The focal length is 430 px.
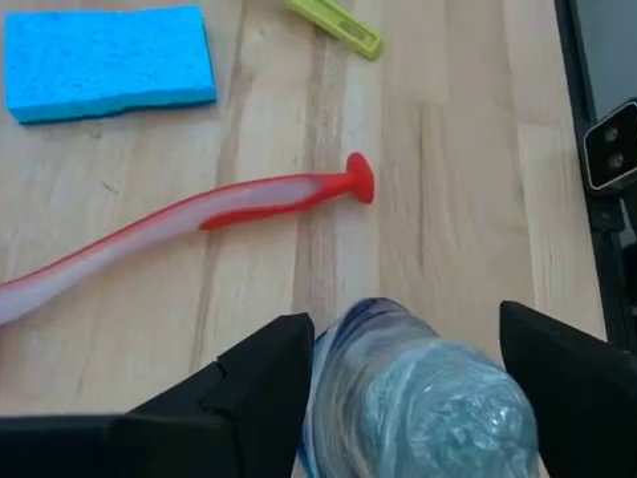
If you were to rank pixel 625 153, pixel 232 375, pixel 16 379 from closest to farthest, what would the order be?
pixel 232 375
pixel 16 379
pixel 625 153

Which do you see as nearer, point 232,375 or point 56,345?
point 232,375

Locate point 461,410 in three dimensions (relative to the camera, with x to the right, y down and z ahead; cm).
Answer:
(2.7, 3.2, 7.8)

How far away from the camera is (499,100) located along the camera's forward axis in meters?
0.280

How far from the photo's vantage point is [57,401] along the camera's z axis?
203mm

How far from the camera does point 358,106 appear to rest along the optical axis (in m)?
0.268

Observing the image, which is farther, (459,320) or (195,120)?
(195,120)

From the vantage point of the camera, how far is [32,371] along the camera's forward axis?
20.6 cm

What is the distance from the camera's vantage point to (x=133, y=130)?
0.822 feet

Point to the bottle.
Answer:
[418, 397]

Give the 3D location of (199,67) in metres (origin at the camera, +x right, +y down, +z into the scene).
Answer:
(-0.066, -0.097, 0.250)

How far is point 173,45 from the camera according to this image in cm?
25.4

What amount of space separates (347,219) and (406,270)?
0.044 m

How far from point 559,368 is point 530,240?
7.59 inches

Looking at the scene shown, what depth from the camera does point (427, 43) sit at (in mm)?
290

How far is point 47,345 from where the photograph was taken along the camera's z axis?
0.210 meters

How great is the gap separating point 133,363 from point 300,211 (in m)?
0.111

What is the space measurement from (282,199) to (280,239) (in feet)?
0.076
